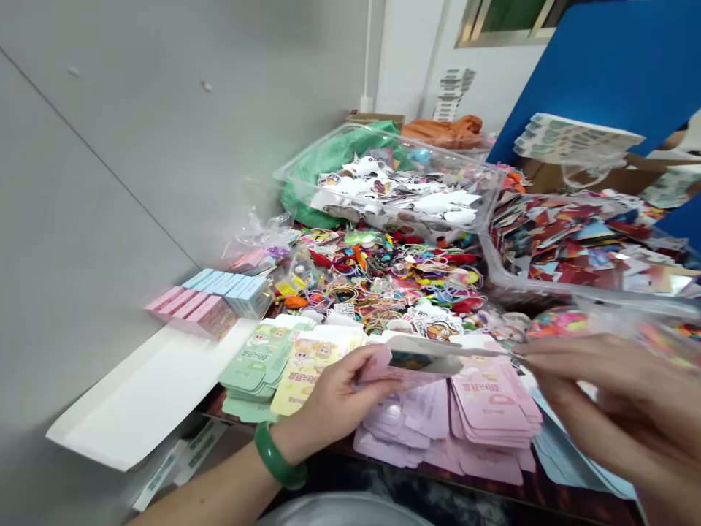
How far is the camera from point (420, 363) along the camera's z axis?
234 mm

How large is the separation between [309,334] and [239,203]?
3.482 ft

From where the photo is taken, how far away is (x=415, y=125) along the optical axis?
145.1cm

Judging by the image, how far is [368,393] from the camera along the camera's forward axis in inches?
8.28

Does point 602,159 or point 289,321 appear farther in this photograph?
point 602,159

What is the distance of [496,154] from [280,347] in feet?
4.299

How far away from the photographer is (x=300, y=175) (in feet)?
1.794

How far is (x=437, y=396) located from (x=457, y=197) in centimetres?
50.3

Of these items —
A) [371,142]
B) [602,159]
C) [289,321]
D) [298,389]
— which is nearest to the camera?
[298,389]

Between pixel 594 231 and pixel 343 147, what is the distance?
60.2cm

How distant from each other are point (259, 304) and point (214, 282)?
0.099 m

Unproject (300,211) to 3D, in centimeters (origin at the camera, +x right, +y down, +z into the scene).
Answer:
(-14.6, -19.7, 66.5)

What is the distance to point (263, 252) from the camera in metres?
0.517

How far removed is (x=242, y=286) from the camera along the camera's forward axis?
398 millimetres

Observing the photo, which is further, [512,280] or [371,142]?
[371,142]

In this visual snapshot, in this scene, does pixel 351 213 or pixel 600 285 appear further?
pixel 351 213

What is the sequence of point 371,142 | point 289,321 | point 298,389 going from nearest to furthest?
point 298,389, point 289,321, point 371,142

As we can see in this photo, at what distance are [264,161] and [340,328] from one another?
1.290 m

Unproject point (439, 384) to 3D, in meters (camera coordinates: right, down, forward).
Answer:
(0.114, 0.208, 0.294)

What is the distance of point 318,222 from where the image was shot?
64.9 cm

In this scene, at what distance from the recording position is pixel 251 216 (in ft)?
1.869

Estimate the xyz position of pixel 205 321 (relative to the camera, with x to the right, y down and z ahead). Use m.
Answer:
(-0.233, 0.124, 0.349)

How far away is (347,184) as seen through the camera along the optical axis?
0.595 meters
